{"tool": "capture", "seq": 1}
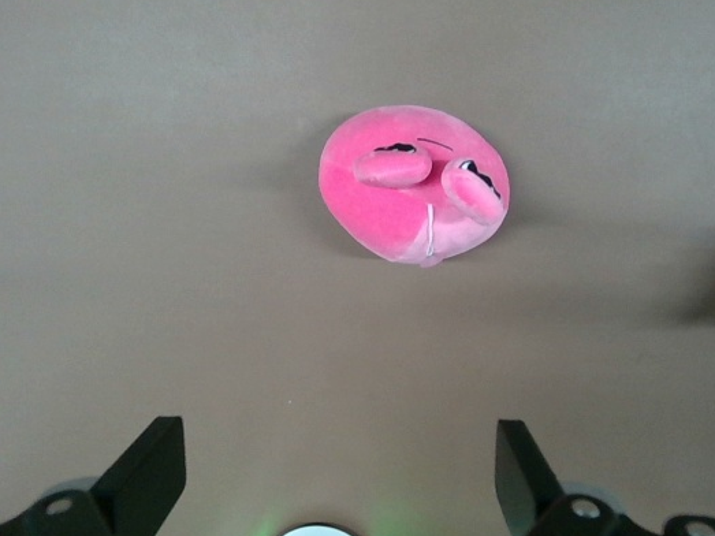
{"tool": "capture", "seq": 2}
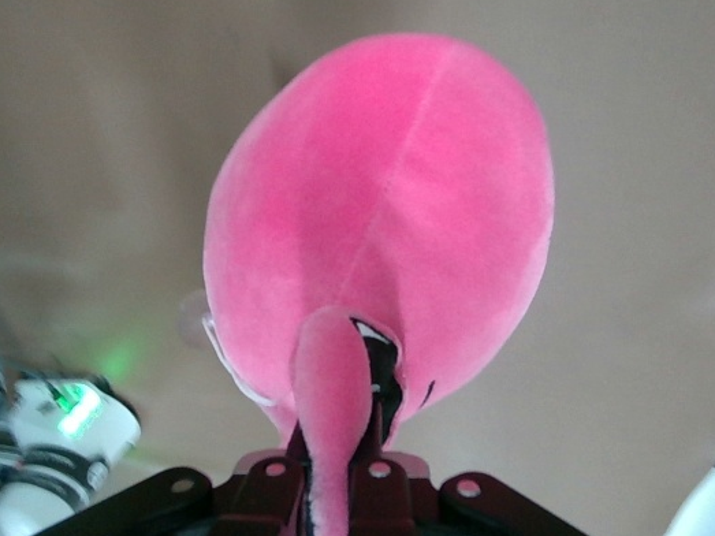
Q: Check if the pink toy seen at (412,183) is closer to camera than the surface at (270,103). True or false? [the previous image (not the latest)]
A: true
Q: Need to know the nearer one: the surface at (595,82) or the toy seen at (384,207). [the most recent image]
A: Comparing the surface at (595,82) with the toy seen at (384,207), the nearer to the camera is the toy seen at (384,207).
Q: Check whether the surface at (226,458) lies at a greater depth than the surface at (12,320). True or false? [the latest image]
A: true
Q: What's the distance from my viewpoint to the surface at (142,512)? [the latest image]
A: Looking through the camera, the surface at (142,512) is about 0.106 m away.
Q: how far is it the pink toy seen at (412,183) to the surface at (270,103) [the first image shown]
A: The actual distance between the pink toy seen at (412,183) and the surface at (270,103) is close to 0.229 m.
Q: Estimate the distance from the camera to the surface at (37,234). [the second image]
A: Seen from the camera, the surface at (37,234) lies at a depth of 0.723 m.
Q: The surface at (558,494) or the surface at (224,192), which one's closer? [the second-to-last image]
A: Weighing the surface at (224,192) against the surface at (558,494) for camera distance, the nearer is the surface at (558,494).
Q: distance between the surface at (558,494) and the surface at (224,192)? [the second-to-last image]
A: The surface at (558,494) and the surface at (224,192) are 0.527 m apart.
